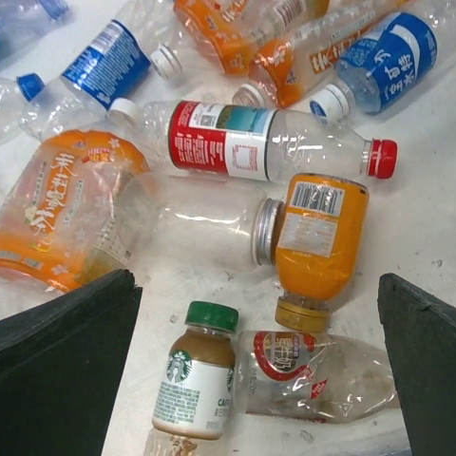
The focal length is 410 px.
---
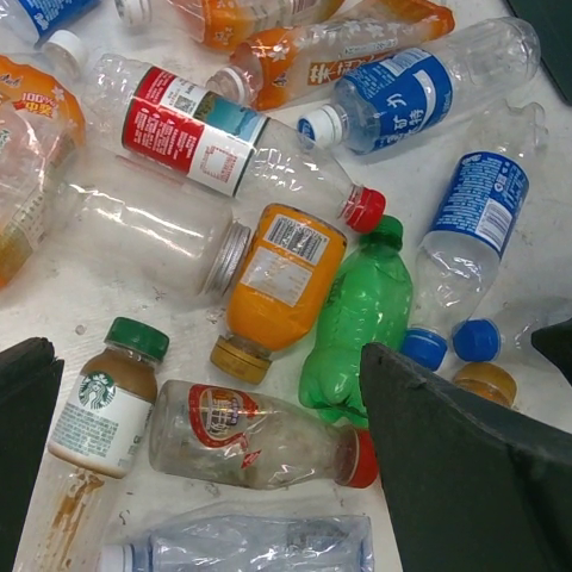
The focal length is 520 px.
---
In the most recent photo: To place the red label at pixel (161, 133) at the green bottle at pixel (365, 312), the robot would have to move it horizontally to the right in the image.
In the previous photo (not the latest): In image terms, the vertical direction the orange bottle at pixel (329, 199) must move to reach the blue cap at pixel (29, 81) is up.
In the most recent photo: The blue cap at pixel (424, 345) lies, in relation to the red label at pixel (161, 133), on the right side of it in the image.
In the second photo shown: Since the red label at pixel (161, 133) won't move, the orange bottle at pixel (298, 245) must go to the left in the image to meet it.
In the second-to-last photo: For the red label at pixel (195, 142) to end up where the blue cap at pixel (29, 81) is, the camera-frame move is 192 mm to the left, 85 mm up and 82 mm forward.
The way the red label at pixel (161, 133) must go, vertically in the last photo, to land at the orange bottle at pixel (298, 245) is down.
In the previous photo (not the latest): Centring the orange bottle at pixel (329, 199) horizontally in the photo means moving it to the left.
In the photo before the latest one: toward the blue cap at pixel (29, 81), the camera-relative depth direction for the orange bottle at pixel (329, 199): farther
